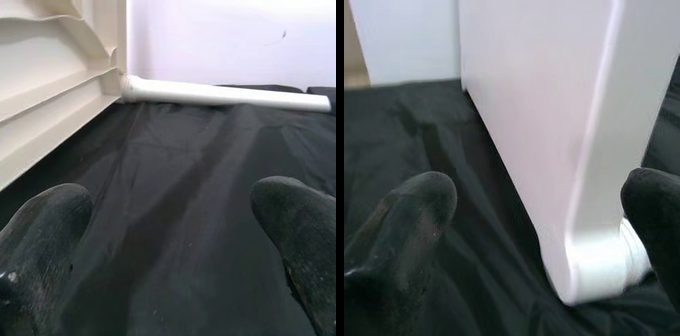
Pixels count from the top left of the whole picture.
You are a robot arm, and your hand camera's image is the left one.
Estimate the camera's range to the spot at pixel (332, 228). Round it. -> 7 centimeters
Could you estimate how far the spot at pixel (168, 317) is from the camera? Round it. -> 19 centimeters
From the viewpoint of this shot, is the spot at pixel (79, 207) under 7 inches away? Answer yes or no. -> yes
